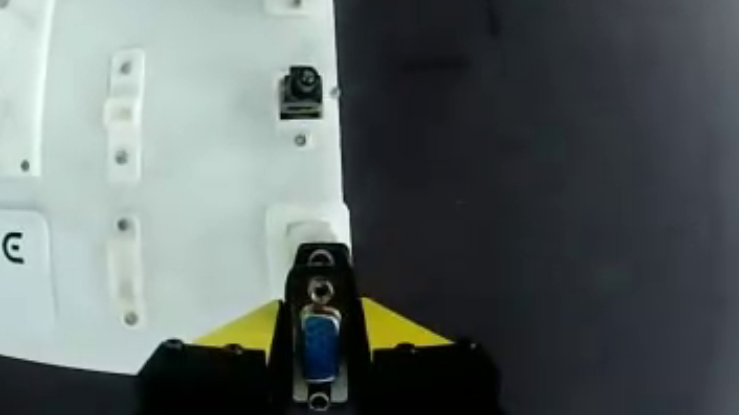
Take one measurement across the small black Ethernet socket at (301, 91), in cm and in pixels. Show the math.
Actual size ≈ 2.0 cm
Edges: (301, 66), (301, 118)
Size in pixels = 118 - 66 = 52 px
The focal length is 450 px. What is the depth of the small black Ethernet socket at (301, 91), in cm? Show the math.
Distance = focal length * actual size / size in pixels = 450 * 2.0 / 52 = 17.3 cm
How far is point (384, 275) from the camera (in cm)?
19.4
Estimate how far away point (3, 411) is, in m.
0.157
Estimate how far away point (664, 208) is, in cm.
21.9
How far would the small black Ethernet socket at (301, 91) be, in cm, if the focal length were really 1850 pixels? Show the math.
Distance = focal length * actual size / size in pixels = 1850 * 2.0 / 52 = 71.2 cm
